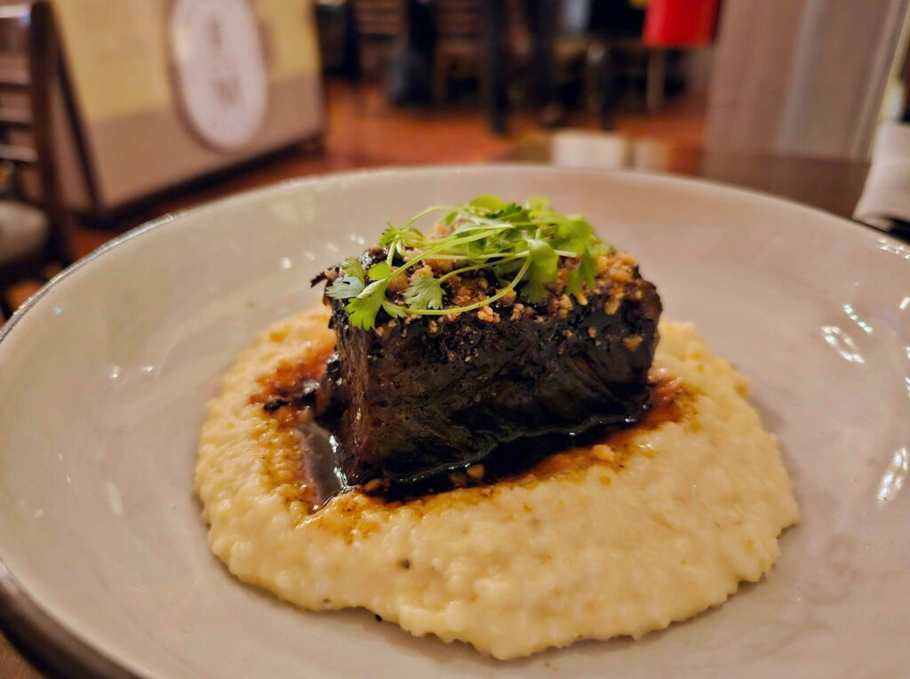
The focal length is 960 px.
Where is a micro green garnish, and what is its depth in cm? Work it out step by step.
Position in the image: (473, 251)
Opposite edges: (326, 291), (594, 234)
Size in pixels = √((594 − 326)² + (291 − 234)²) = 274 px
True size ≈ 7.0 cm
Distance from the camera = focal length × true size / size in pixels = 960 × 7.0 / 274 = 24.5 cm
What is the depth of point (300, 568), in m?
0.210
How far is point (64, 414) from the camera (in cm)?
22.3
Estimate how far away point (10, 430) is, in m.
0.206
